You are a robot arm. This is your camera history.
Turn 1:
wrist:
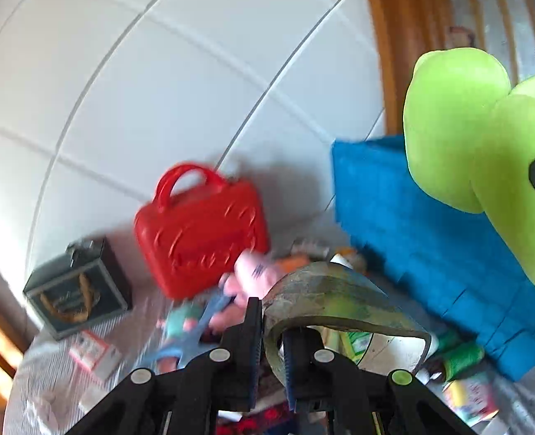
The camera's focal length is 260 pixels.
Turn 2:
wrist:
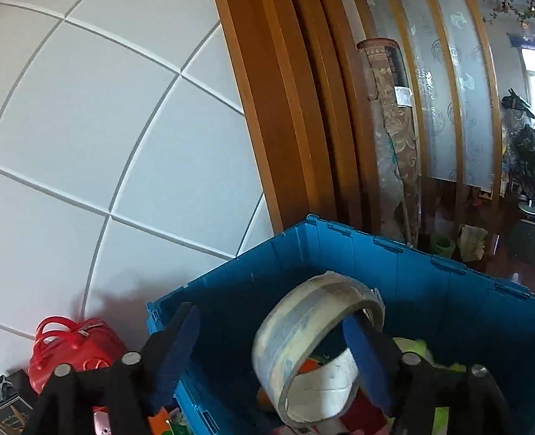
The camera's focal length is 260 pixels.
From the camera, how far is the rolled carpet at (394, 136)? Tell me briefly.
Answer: 0.979 m.
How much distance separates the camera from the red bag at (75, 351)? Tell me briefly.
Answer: Approximately 0.393 m.
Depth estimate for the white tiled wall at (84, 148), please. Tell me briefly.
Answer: About 0.488 m from the camera.
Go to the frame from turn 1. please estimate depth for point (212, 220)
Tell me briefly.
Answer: About 0.526 m from the camera.
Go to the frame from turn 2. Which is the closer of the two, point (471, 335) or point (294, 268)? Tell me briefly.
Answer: Looks like point (471, 335).
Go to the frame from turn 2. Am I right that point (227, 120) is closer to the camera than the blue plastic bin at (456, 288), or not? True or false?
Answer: false
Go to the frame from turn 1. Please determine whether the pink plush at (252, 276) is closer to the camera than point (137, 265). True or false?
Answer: true
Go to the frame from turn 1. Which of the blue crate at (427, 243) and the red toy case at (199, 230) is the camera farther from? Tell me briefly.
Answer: The red toy case is further.
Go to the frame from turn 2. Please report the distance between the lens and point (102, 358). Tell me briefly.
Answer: I'd estimate 0.420 m.
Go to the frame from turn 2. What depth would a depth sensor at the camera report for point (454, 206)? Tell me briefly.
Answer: The camera is 1.143 m from point (454, 206).
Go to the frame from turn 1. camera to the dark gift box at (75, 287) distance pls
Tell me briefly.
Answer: Estimated at 0.465 m.
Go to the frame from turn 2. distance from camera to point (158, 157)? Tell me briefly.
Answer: The camera is 0.613 m from point (158, 157).
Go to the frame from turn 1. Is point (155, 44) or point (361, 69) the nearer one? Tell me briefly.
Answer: It's point (155, 44).
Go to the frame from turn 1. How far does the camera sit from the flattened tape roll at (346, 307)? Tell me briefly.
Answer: 0.104 m, roughly.
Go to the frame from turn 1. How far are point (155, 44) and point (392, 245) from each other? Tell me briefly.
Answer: About 0.702 m apart.
